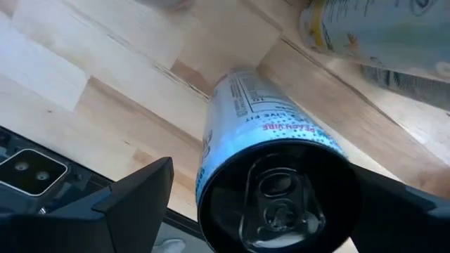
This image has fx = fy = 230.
Measured sideways from the fingers, the position of the can at pixel (388, 34) is 2.2 in right.
In the pointing direction, the distance still to close between the jaws and the can at pixel (388, 34) is 0.3 in.
